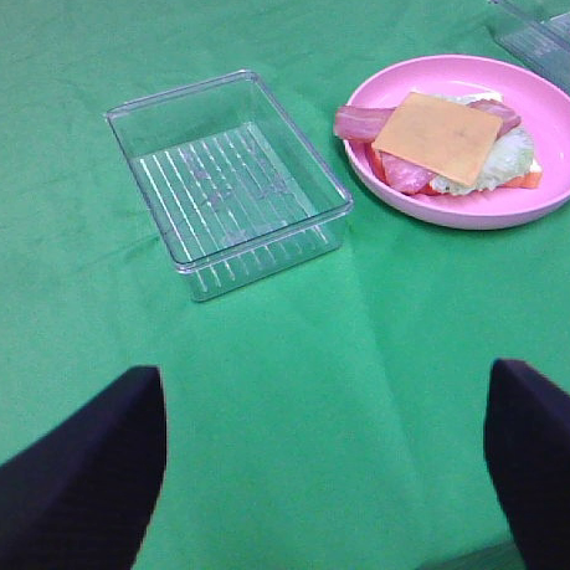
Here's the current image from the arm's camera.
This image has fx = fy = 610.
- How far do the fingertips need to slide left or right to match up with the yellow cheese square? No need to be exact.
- 9 cm to the right
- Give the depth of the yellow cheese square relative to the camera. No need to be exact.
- 49 cm
